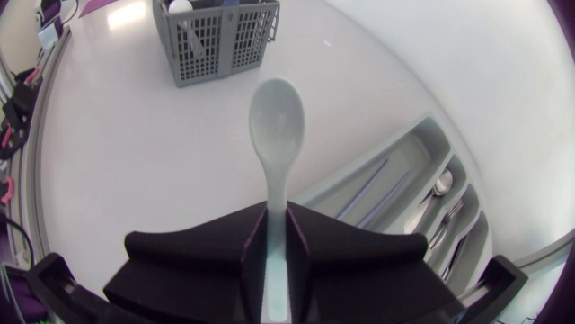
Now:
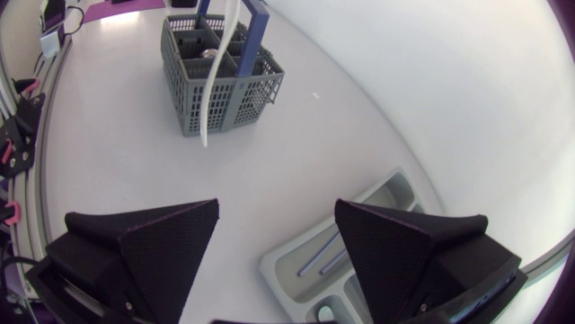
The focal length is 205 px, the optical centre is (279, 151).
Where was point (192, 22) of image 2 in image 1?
out of view
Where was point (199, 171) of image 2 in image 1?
[192, 119]
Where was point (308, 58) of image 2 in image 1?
[316, 12]
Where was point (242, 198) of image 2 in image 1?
[242, 144]
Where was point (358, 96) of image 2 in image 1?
[374, 46]
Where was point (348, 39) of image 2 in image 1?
out of view
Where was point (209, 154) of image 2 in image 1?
[205, 101]
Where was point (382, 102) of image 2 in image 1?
[400, 52]
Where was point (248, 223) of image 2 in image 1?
[250, 173]
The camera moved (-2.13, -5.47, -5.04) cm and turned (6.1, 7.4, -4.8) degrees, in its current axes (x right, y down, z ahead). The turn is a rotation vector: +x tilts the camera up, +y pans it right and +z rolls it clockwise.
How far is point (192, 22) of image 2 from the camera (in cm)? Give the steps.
Match in image 1: out of view, so can't triangulate
Depth by eye ≈ 32.7 cm
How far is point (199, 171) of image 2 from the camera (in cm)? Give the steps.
Match in image 1: (192, 119)
Lens distortion: too large to triangulate
Depth by eye ≈ 28.1 cm
